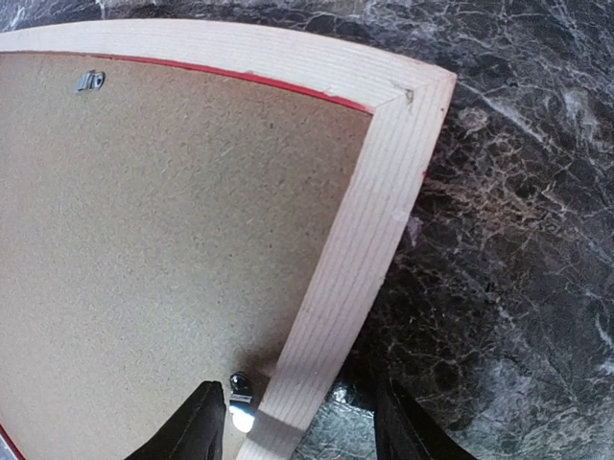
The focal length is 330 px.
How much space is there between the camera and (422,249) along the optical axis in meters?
0.089

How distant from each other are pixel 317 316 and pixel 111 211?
3.58 inches

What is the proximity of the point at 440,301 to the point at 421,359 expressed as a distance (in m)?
0.020

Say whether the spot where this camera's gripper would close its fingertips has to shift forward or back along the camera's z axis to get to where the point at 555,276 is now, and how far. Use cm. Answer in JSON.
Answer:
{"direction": "back", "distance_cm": 1.8}

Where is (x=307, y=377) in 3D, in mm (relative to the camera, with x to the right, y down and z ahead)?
(3, 42, 88)

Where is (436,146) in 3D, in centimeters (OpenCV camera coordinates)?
(3.9, -2.4, 8.5)

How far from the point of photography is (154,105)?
10.9 cm

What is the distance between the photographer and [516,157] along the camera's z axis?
0.078 meters

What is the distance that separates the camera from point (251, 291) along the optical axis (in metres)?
0.101

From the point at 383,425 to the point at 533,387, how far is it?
0.051m

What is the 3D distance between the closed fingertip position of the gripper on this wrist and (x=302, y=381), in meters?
0.009

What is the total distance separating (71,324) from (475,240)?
0.563ft

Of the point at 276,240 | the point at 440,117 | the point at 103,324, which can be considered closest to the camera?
the point at 440,117

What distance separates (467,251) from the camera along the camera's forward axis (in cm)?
8.5

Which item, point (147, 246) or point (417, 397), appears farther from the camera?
point (147, 246)

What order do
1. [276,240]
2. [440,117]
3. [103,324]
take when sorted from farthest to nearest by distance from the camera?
[103,324] → [276,240] → [440,117]

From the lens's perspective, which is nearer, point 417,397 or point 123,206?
point 417,397

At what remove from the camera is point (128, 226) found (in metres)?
0.115

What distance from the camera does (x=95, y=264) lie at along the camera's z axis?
0.121 metres

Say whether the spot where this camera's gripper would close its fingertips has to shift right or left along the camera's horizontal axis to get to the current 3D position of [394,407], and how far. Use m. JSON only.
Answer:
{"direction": "right", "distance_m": 0.025}

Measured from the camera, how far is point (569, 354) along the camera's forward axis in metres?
0.074

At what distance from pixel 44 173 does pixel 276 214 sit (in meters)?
0.130

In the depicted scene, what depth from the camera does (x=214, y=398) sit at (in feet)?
0.280

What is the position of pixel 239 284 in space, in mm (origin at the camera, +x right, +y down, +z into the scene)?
(-19, 17, 102)

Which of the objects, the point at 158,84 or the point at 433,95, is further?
the point at 158,84

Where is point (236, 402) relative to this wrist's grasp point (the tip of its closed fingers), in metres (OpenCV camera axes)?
(-0.022, 0.008, 0.008)

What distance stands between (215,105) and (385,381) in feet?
0.338
